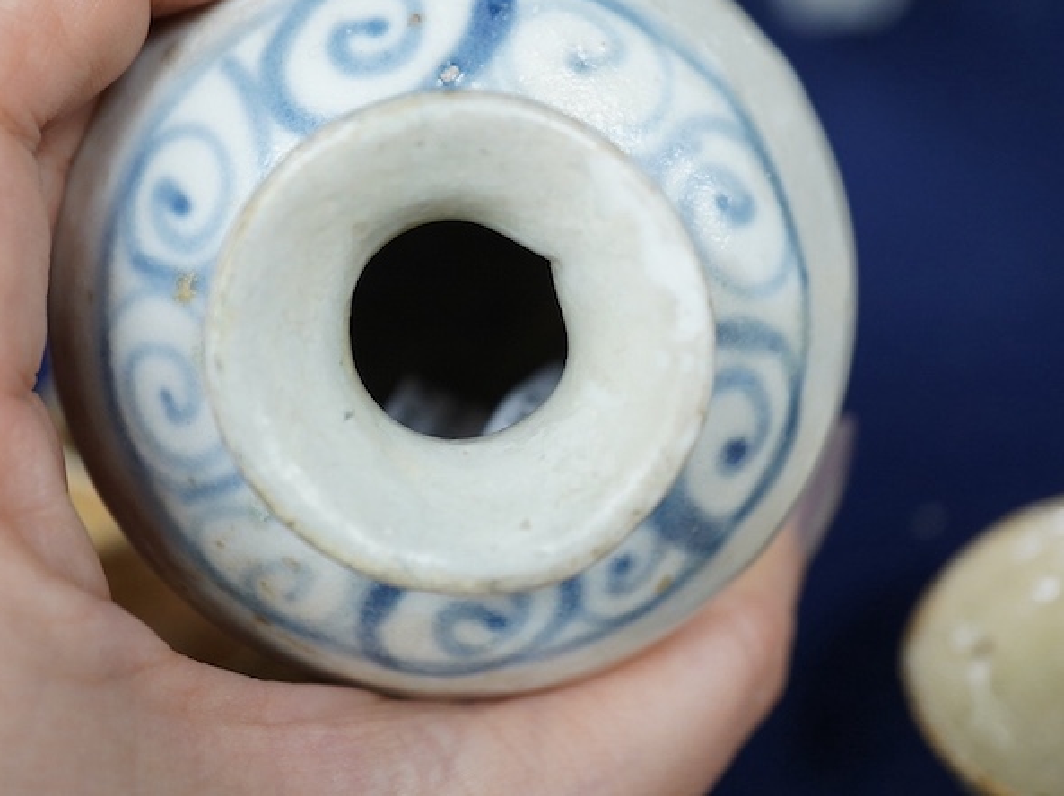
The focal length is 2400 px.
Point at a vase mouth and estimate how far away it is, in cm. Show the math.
Location: (523, 463)
Opposite edges: (228, 237), (688, 452)
Apparent size = sqrt((688 - 228)**2 + (452 - 237)**2) = 508 px
Real size ~ 4.5 cm
Distance = focal length * real size / apparent size = 2400 * 4.5 / 508 = 21.3 cm
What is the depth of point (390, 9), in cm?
22.3
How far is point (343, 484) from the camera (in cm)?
21.3
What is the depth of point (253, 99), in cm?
22.2
